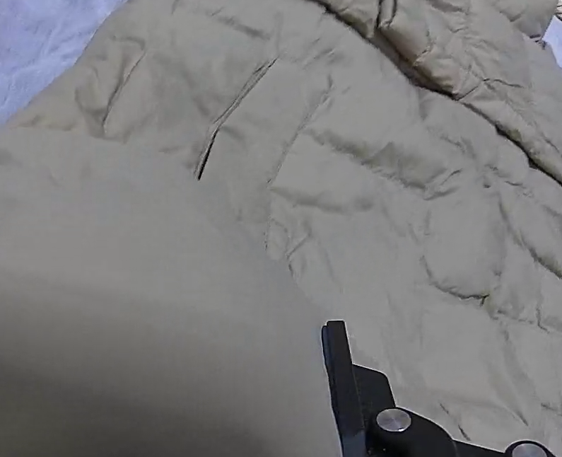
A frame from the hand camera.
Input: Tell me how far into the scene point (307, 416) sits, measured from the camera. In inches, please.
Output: 2.7 inches.
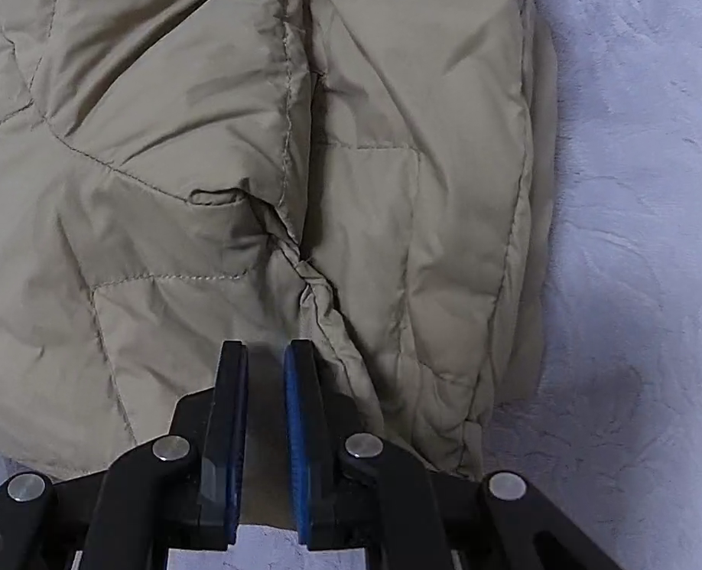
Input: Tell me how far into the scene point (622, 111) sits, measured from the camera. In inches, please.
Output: 6.7 inches.
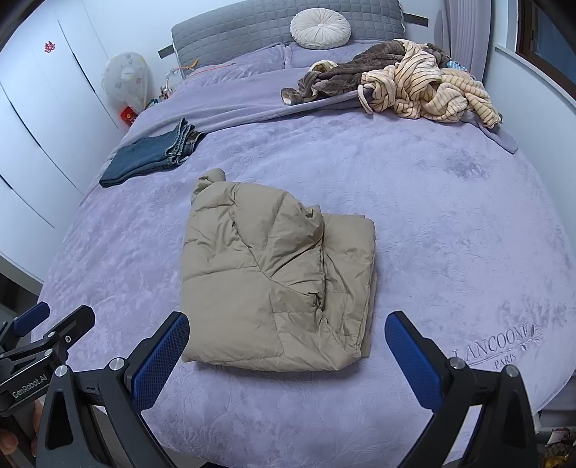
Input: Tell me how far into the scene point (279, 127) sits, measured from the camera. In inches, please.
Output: 27.7 inches.
